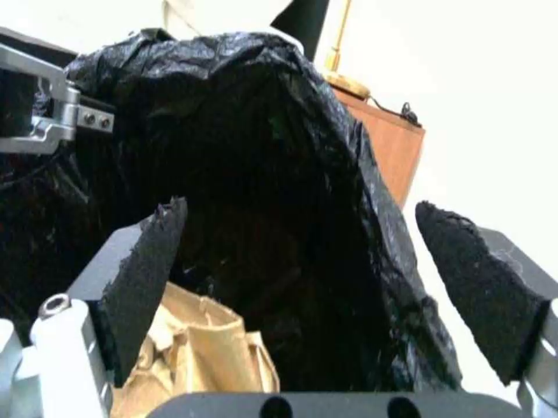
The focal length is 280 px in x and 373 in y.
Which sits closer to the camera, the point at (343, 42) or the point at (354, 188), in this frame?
the point at (354, 188)
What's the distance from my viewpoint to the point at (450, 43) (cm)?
73.2 cm
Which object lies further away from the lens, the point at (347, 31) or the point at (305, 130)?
the point at (347, 31)
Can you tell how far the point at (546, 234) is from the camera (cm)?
57.3 cm
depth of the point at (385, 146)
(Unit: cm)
65.9 cm
